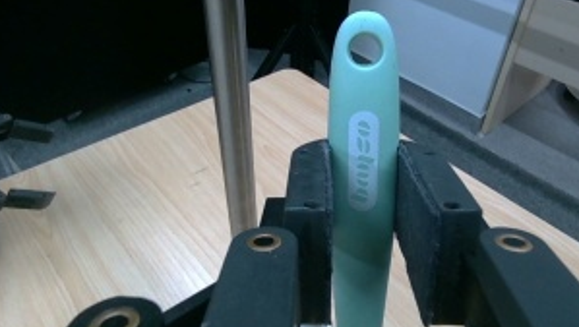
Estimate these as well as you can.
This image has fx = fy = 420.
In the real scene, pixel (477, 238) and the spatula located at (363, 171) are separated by 3.4 cm, point to point.
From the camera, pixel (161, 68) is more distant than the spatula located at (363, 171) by 161.4 cm.
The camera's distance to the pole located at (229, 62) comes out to 20.3 cm.
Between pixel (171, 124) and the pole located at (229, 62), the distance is 48.9 cm.
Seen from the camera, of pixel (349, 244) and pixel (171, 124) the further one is pixel (171, 124).
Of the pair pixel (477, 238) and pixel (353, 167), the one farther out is pixel (353, 167).
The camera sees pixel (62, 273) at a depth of 47.3 cm.
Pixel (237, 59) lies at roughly 20.3 cm from the camera.
